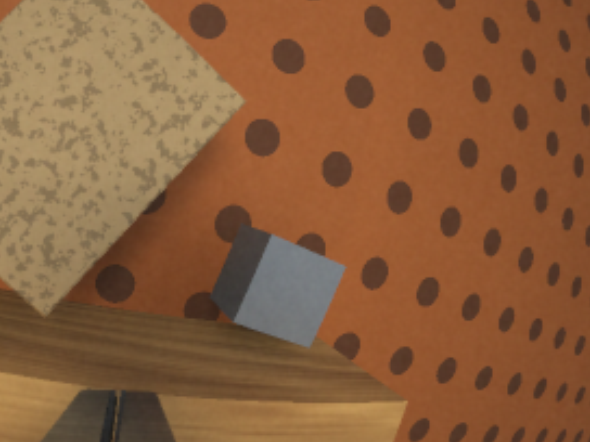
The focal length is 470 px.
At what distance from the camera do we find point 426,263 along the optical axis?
21.6 centimetres

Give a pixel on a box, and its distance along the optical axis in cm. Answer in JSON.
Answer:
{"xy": [59, 131], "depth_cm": 10.4}

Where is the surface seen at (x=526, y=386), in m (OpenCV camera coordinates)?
(0.152, 0.102, 0.268)

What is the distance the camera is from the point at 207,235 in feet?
0.558

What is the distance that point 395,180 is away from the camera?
0.666ft

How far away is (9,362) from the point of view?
3.53 inches

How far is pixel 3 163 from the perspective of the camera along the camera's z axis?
9.9 cm

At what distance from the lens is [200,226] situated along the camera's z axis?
0.169 m

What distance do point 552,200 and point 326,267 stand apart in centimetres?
17.7

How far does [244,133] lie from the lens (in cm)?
17.2

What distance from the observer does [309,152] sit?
0.184 meters

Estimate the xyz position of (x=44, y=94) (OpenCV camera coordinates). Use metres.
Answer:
(-0.061, -0.032, 0.102)
